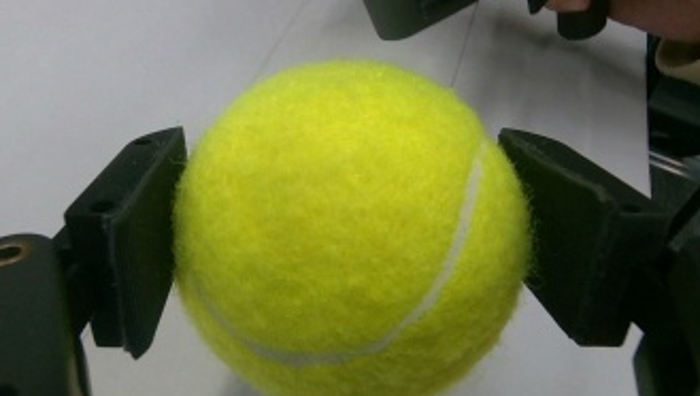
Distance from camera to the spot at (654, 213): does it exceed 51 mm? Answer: yes
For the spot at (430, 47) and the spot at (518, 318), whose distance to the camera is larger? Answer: spot at (430, 47)
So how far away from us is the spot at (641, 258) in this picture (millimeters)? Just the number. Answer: 82
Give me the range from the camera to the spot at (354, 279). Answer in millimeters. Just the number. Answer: 75
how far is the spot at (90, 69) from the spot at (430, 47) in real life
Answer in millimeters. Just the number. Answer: 179
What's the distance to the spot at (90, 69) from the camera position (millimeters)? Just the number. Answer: 207
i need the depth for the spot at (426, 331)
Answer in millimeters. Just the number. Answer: 78
